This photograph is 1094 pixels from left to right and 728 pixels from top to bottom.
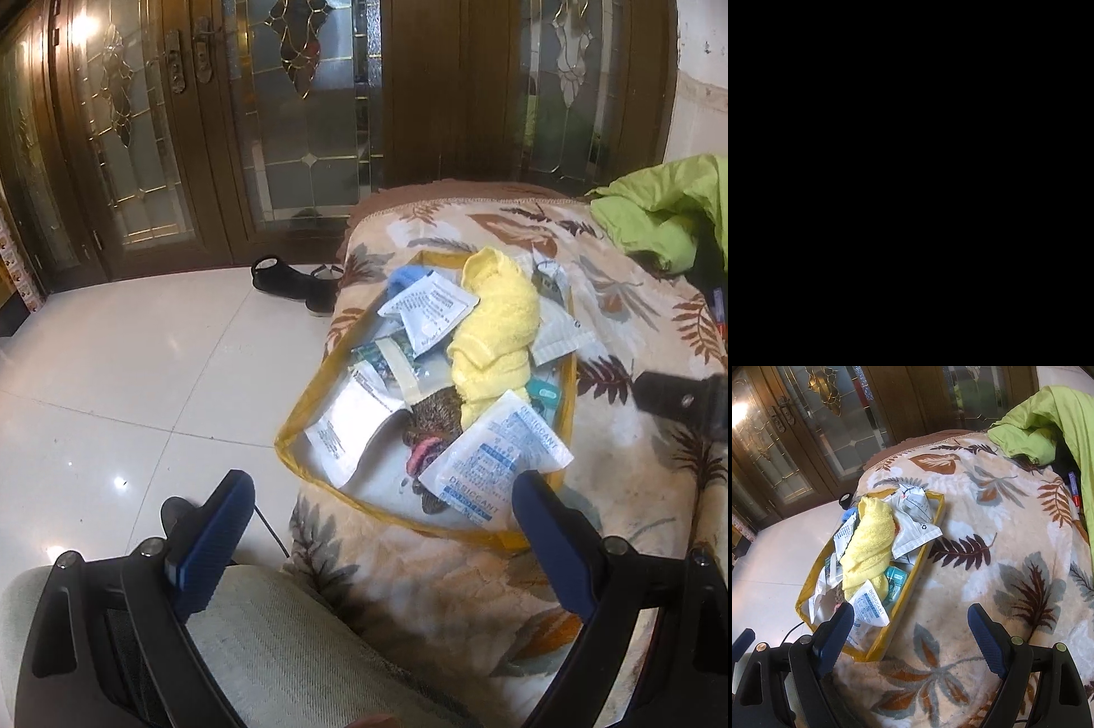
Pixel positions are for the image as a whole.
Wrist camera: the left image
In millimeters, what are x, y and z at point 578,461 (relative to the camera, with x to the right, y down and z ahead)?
(177, 80, 237)

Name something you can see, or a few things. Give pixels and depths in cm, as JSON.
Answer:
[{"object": "blue cloth", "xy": [405, 274], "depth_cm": 33.0}, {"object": "yellow-edged tray", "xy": [296, 418], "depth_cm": 24.7}, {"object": "white tile floor", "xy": [106, 391], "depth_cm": 90.0}, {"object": "rolled yellow towel", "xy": [498, 330], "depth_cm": 23.0}]

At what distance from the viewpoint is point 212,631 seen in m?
0.11

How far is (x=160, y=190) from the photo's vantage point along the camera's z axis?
3.665 ft

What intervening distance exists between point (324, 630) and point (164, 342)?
1.14m

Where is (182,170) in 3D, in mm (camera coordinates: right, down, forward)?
(-709, -754, 1049)

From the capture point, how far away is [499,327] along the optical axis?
230 mm

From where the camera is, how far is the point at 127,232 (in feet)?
4.15

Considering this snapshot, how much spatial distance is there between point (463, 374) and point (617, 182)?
736mm

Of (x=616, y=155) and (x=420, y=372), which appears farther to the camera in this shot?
(x=616, y=155)

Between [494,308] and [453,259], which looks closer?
[494,308]

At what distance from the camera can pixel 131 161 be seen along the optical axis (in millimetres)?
1007

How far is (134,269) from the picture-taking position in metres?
1.39

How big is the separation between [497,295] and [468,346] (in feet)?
0.17

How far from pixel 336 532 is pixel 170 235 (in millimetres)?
1495

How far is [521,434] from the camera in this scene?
19.6cm

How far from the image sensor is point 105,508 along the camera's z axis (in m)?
0.63

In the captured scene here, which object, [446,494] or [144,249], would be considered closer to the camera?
[446,494]
